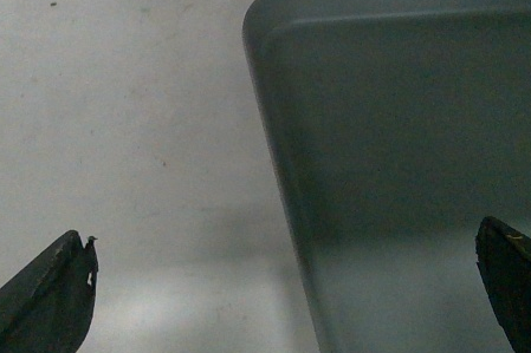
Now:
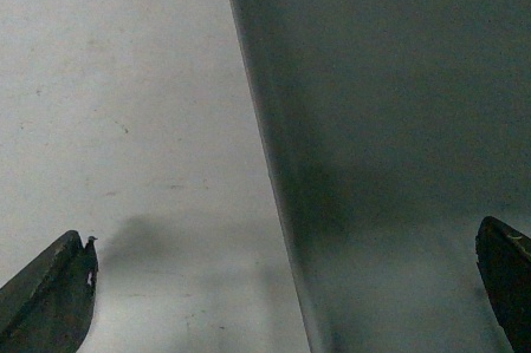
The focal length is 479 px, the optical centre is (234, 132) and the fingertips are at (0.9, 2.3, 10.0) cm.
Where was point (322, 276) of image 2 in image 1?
[323, 272]
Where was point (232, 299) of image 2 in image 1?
[252, 295]
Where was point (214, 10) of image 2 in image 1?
[233, 65]
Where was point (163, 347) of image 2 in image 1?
[197, 334]
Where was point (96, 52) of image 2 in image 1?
[137, 99]
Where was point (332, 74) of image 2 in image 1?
[330, 120]
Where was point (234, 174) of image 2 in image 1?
[252, 199]
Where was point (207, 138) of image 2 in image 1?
[230, 171]
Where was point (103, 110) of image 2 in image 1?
[145, 147]
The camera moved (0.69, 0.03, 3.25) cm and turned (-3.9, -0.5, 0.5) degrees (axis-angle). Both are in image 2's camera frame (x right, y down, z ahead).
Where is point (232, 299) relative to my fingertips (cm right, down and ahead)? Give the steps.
In image 1: (252, 295)
Lens distortion: small
With the camera's turn undone = (252, 295) rotated by (3.9, 0.5, -0.5) degrees = (257, 259)
Shift in y = 259 - 299 = -40 px
Pixels from centre = 259 - 132 = 127 px
Depth = (focal length × move down - pixels from centre × move ahead) / shift = (479 × 0.03 - 127 × 3.25) / (-40) = (14.37 - 412.75) / (-40) = -398.38 / (-40) = 10.0 cm
Right of the camera = (x - centre x) × depth / focal length = (232 - 234) × 10.0 / 479 = 0.0 cm
Down from the camera = (y - centre y) × depth / focal length = (299 - 132) × 10.0 / 479 = 3.5 cm
From the fingertips = (right, down, depth) - fingertips = (0.0, 3.5, 10.0) - (0.9, 2.3, 10.0) = (-0.9, 1.2, 0.0) cm
Between the fingers? maybe
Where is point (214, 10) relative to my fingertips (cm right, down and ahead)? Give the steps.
In image 1: (233, 65)
Lens distortion: small
With the camera's turn undone = (233, 65) rotated by (3.9, 0.5, -0.5) degrees = (236, 31)
Shift in x = 236 - 214 = 22 px
Pixels from centre = 236 - 234 = 2 px
Depth = (focal length × move right - pixels from centre × move ahead) / shift = (479 × 0.69 - 2 × 3.25) / 22 = (330.51 - 6.5) / 22 = 324.01 / 22 = 14.7 cm
Right of the camera = (x - centre x) × depth / focal length = (214 - 234) × 14.7 / 479 = -0.6 cm
Down from the camera = (y - centre y) × depth / focal length = (10 - 132) × 14.7 / 479 = -3.7 cm
From the fingertips = (right, down, depth) - fingertips = (-0.6, -3.7, 14.7) - (0.9, 2.3, 10.0) = (-1.5, -6.0, 4.7) cm
Between the fingers? no
